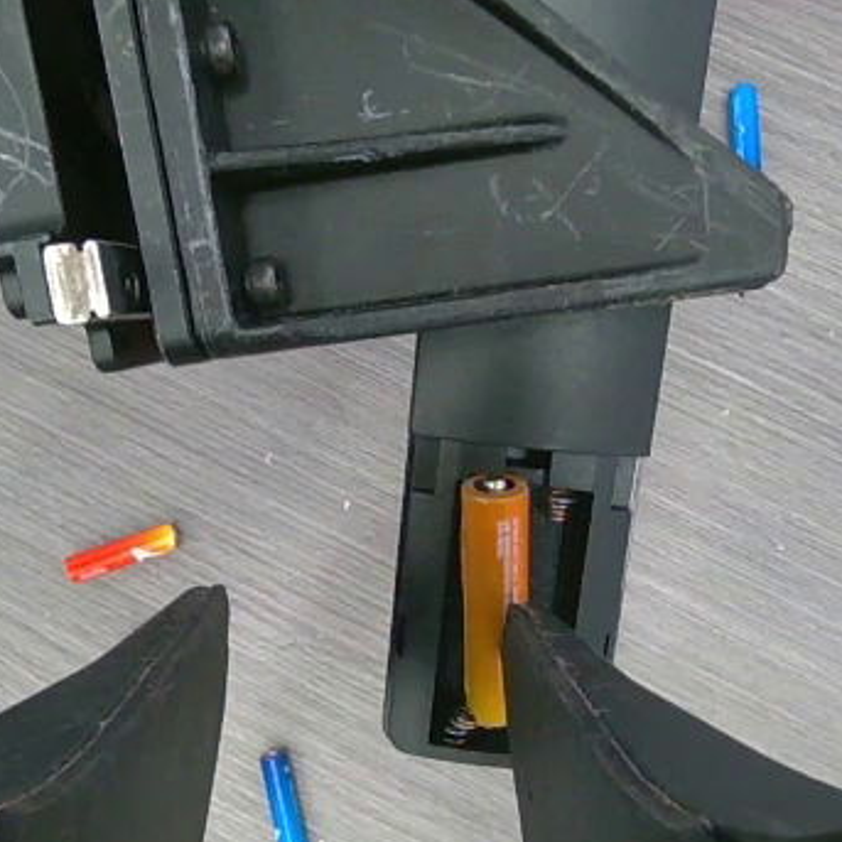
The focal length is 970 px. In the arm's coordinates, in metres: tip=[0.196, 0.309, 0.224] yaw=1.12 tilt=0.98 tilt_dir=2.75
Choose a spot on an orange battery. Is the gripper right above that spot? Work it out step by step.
Orange battery: pixel (492, 560)
Where the gripper would land: (368, 619)
Error right in the picture ≈ 0.020 m
Error up in the picture ≈ 0.009 m
Picture right, in the arm's axes = (cos(yaw), sin(yaw)) = (cos(1.12), sin(1.12)) = (0.436, 0.900)
Picture up, in the arm's axes = (-sin(yaw), cos(yaw)) = (-0.900, 0.436)
Move = error right × picture right + error up × picture up = 0.020 × (0.436, 0.900) + 0.009 × (-0.900, 0.436) = (0.001, 0.022) m
Target = tip + move = (0.196, 0.309) + (0.001, 0.022) = (0.197, 0.331) m
Distance to move = √(0.001² + 0.022²) = 0.022 m
Lined up (within 0.02 m)? 0.022 ≥ 0.02, so no
